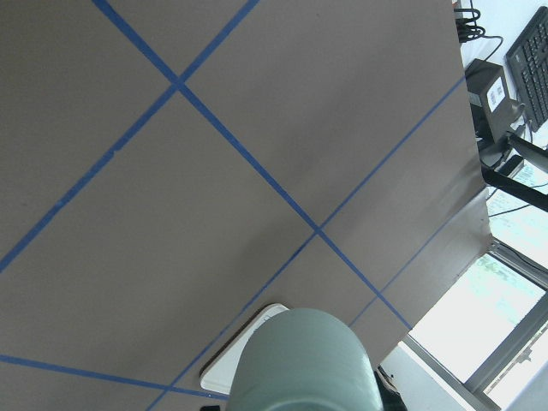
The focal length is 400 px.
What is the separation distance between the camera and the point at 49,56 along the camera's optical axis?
0.36 meters

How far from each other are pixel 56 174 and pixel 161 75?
153 millimetres

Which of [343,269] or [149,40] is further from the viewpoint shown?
[343,269]

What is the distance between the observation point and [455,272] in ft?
4.14

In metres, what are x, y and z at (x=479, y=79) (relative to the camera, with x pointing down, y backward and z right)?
(-0.291, -0.901, 0.467)

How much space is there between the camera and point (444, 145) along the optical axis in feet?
2.71

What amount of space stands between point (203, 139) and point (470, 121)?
613 mm

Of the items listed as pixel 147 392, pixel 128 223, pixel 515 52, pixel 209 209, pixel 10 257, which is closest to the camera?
pixel 10 257

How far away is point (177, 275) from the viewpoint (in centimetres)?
59.2

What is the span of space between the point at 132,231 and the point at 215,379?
0.42 meters

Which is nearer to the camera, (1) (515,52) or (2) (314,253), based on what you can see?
(2) (314,253)

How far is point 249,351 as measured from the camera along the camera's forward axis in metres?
0.30

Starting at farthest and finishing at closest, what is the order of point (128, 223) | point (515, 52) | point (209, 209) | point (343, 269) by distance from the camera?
point (515, 52) → point (343, 269) → point (209, 209) → point (128, 223)

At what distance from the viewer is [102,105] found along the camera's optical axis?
411mm

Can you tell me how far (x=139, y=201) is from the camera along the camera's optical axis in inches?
19.41

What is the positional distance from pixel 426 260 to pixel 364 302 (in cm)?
22.8

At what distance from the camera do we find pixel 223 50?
1.486 ft

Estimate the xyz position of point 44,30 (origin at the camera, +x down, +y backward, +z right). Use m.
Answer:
(-0.157, -0.351, -0.203)

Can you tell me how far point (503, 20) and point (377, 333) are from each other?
858 mm

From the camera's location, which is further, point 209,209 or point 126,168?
point 209,209

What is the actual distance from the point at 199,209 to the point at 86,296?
185 millimetres

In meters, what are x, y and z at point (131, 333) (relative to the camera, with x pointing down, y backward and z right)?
(0.191, -0.600, -0.215)

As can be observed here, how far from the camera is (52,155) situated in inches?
16.09
